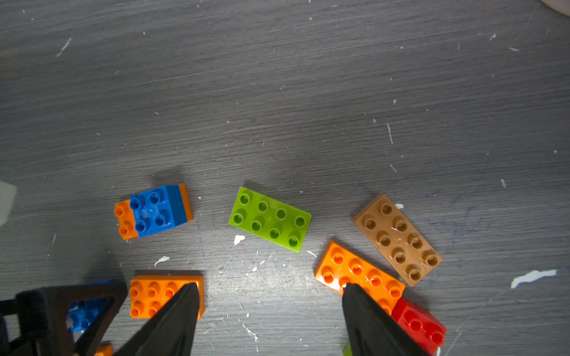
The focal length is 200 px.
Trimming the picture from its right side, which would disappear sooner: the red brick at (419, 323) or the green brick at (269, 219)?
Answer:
the red brick
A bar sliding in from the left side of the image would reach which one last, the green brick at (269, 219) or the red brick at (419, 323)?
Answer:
the red brick
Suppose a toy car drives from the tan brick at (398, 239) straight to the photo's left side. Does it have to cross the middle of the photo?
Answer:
yes
